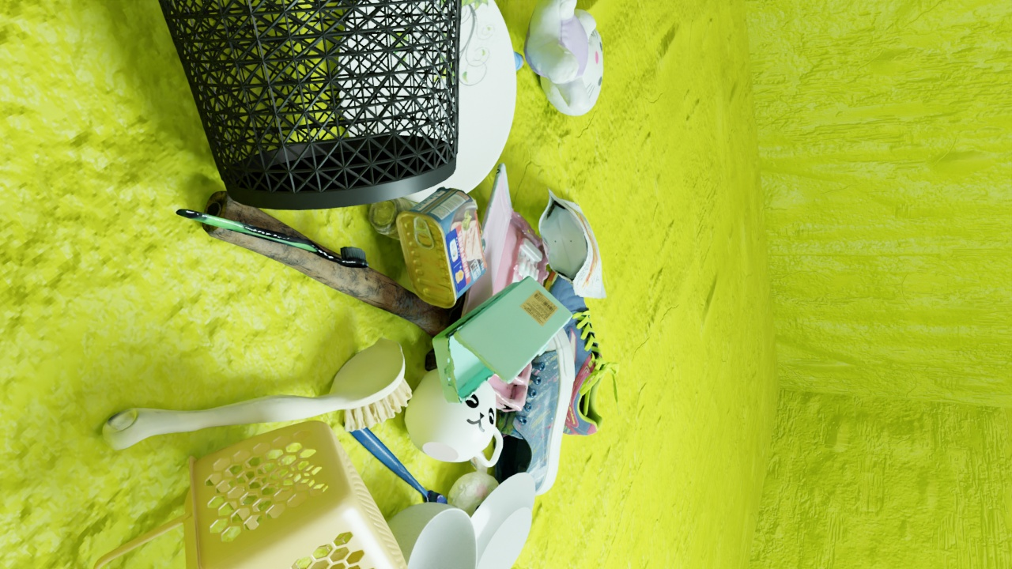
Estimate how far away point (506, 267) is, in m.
0.791
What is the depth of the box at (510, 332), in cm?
70.9
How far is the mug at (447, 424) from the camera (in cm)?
73.2
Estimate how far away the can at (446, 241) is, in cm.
67.1
